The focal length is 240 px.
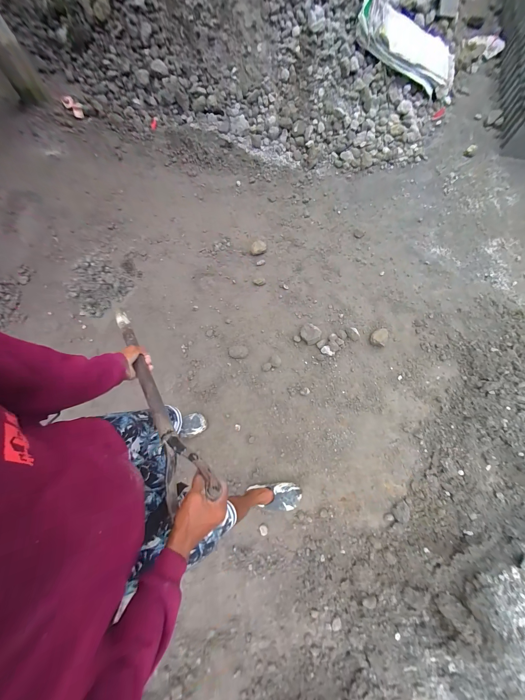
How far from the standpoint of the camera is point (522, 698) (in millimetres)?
747

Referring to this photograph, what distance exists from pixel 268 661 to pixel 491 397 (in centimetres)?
159.3

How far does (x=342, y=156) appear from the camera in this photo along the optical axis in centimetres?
207.0

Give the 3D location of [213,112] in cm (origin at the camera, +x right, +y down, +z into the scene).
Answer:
(-43.4, -208.3, 207.4)

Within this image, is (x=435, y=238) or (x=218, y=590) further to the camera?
(x=435, y=238)

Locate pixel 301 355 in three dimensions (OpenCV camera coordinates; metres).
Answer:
(0.226, 0.033, 1.382)

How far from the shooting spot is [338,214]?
183.2 cm

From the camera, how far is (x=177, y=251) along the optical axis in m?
1.688

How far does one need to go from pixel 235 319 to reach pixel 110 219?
4.336ft

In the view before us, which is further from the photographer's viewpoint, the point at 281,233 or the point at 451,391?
the point at 281,233

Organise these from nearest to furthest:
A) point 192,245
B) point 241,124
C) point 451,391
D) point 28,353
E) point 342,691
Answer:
point 28,353 < point 342,691 < point 451,391 < point 192,245 < point 241,124

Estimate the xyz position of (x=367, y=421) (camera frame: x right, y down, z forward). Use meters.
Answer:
(0.563, 0.381, 1.262)

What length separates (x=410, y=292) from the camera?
155.8 centimetres

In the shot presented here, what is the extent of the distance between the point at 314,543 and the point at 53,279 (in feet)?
7.375

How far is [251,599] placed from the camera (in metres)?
1.046

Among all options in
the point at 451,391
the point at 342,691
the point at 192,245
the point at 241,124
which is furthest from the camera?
the point at 241,124

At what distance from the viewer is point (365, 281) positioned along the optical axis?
1569 mm

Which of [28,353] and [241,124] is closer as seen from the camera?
[28,353]

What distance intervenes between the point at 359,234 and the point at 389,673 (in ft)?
7.410

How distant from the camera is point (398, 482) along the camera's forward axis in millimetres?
1171

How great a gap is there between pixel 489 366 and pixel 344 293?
2.933 feet

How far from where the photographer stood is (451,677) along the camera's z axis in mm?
854

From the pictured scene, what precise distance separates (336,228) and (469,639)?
7.131 ft
